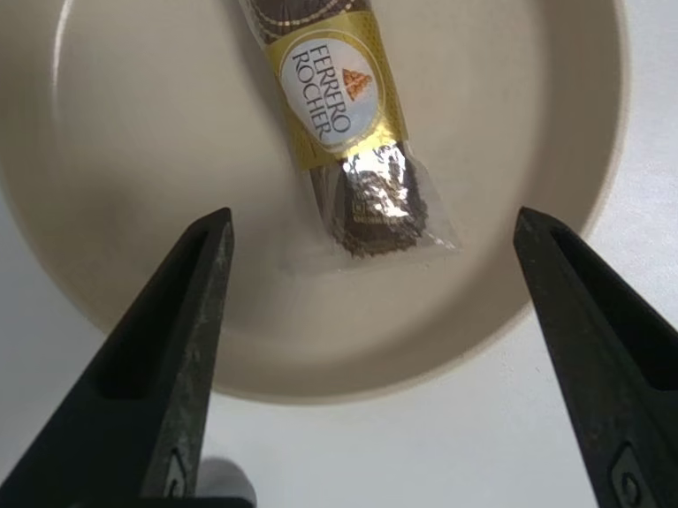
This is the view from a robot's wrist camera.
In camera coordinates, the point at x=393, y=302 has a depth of 23.1cm.
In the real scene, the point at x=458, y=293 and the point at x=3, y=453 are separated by 20.8cm, point to point.
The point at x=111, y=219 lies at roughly 22.6cm from the camera.
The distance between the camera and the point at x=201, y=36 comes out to 21.9cm.
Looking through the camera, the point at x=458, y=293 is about 22.6cm away.
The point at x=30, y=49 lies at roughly 20.0cm from the camera.
